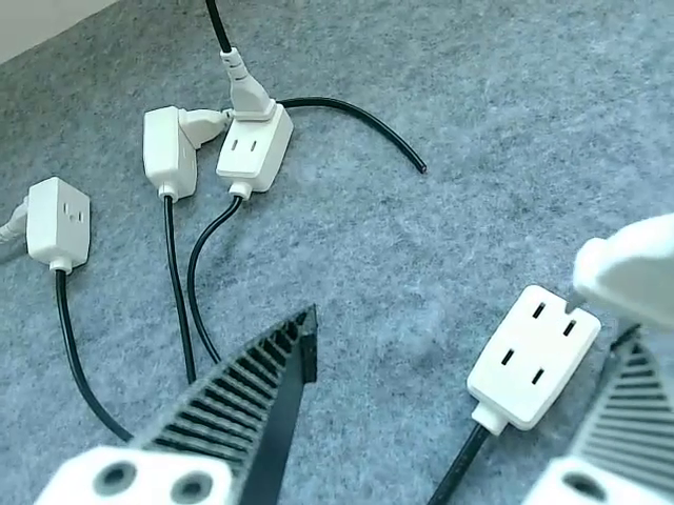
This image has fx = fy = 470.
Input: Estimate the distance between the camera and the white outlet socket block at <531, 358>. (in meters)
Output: Somewhere near 0.17 m.
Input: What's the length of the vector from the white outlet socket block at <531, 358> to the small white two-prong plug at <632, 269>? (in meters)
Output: About 0.09 m.
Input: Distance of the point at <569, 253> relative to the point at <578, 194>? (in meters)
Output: Somewhere around 0.03 m.
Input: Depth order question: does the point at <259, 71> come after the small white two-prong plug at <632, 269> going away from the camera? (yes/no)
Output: yes
